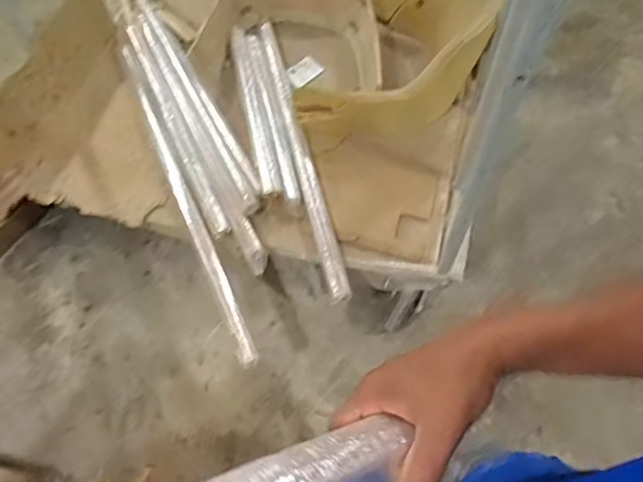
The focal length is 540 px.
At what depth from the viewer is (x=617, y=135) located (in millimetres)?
1792

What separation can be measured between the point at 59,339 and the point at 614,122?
186.9 centimetres

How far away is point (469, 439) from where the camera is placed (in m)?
1.430

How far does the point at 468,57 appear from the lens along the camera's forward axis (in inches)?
60.61

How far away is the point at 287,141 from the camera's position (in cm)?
144.7

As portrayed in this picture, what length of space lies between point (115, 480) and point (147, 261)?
0.640 metres

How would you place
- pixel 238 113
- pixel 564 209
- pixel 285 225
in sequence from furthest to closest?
pixel 564 209, pixel 238 113, pixel 285 225

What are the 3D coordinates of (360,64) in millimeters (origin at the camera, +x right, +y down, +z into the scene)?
(111, -501, 1532)

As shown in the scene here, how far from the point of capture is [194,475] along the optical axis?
4.416 ft

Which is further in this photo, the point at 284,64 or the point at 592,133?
the point at 592,133

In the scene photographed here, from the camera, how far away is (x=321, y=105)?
4.615ft

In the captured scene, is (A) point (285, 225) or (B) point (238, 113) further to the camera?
(B) point (238, 113)

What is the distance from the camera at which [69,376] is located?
5.022 ft

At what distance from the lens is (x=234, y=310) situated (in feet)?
4.170

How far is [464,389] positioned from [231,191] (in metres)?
1.084

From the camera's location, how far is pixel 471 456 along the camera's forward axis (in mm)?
627

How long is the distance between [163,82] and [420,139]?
29.92 inches

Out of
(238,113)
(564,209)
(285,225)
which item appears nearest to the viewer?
(285,225)

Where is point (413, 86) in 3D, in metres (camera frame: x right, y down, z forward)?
(0.257, -0.429, 1.504)

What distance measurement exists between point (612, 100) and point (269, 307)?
1.317 metres

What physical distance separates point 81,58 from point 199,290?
29.60 inches

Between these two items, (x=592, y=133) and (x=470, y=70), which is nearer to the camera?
(x=470, y=70)

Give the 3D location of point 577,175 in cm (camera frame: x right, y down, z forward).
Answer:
(86.9, -22.2, 183.5)
